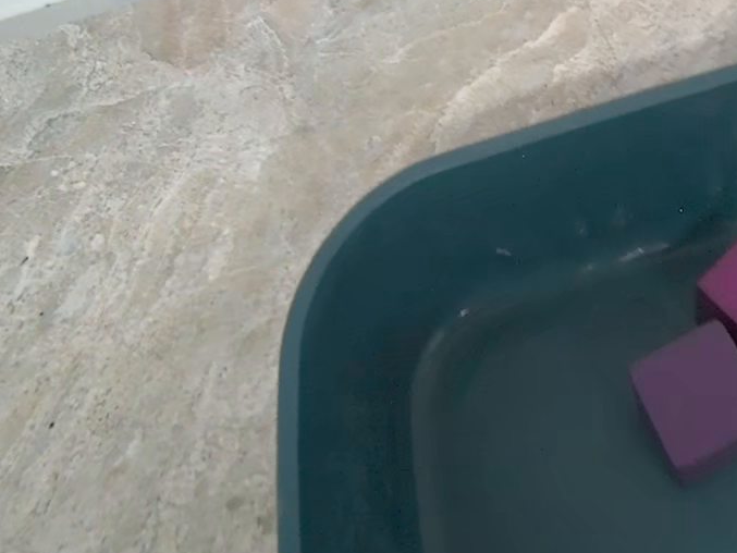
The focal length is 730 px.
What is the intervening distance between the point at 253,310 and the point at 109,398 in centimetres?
5.6

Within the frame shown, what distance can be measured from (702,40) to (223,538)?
235 mm

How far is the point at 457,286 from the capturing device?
0.243m

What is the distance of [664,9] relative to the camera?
27.2 cm

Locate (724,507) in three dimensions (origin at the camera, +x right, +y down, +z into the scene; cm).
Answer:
(10.2, 6.3, 19.8)

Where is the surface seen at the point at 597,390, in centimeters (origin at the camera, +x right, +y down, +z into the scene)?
(7.2, 3.4, 22.5)

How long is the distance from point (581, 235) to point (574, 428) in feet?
0.185

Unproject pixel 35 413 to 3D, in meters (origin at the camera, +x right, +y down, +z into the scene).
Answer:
(-0.111, 0.043, 0.313)

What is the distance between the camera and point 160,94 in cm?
35.7

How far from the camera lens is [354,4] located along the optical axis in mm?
337

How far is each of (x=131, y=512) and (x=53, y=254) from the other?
111 millimetres

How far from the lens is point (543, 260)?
9.40 inches

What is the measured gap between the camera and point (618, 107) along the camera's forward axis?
0.621ft

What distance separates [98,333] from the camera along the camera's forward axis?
0.316m

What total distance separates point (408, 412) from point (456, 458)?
0.020 m

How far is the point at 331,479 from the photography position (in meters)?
0.199

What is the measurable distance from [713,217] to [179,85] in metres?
0.242

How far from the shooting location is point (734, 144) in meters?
0.197
